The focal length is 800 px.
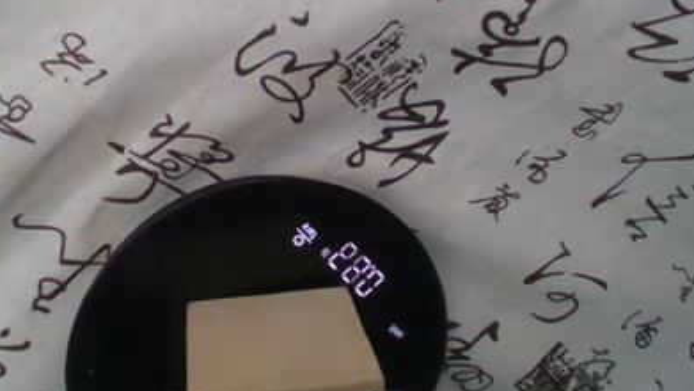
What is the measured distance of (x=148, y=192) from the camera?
280 mm

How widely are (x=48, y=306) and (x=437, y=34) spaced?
0.17 m

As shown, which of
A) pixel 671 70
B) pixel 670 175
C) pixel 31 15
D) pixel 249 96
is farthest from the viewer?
pixel 670 175

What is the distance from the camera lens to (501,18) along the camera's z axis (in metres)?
0.29

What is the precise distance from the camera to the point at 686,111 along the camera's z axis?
32.9 cm

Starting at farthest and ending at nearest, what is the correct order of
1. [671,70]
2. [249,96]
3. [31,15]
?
[671,70] > [249,96] > [31,15]

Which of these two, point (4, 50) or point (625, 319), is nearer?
point (4, 50)

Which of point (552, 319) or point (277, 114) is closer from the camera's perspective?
point (277, 114)

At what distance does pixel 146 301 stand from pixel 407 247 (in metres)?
0.10

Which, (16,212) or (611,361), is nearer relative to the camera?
(16,212)

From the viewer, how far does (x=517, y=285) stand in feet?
1.12

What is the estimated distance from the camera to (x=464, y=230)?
1.066ft

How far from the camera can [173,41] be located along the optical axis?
26.2 centimetres

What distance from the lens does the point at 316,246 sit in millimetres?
288

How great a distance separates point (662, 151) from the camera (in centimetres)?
34.0

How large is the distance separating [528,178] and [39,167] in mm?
186

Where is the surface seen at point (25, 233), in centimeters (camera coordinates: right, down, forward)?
(-11.1, 1.3, 27.2)

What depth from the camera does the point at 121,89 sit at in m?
0.26

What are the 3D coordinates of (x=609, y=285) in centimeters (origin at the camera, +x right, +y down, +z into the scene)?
(11.3, 3.9, 35.5)

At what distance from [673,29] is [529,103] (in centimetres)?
5.8

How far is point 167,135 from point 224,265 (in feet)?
0.16

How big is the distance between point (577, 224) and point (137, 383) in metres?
0.19

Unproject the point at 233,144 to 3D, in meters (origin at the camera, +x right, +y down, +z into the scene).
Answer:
(-0.040, -0.018, 0.281)
